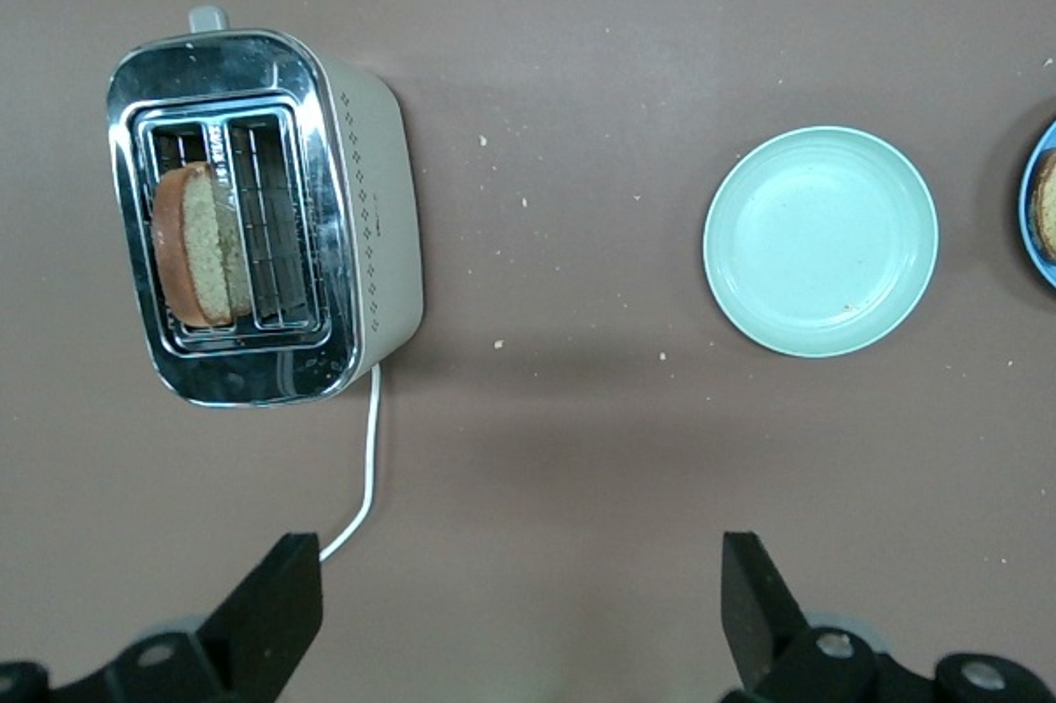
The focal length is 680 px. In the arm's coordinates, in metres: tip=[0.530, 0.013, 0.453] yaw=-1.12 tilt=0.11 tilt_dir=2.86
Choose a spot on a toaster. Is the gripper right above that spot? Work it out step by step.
Toaster: at (299, 132)
Spot straight below the gripper: (594, 271)
Offset right in the image ≈ -0.179 m
Offset up in the image ≈ 0.119 m
Image right, in the arm's axes = (cos(yaw), sin(yaw)) = (cos(-1.12), sin(-1.12)) = (0.436, -0.900)
Image up, in the arm's axes = (-sin(yaw), cos(yaw)) = (0.900, 0.436)
Move = offset right × image right + offset up × image up = -0.179 × (0.436, -0.900) + 0.119 × (0.900, 0.436) = (0.029, 0.213) m
New position = tip + move = (0.530, 0.013) + (0.029, 0.213) = (0.559, 0.226) m
Length of the move = √(0.029² + 0.213²) = 0.215 m
Lined up (within 0.02 m)? 0.215 ≥ 0.02, so no
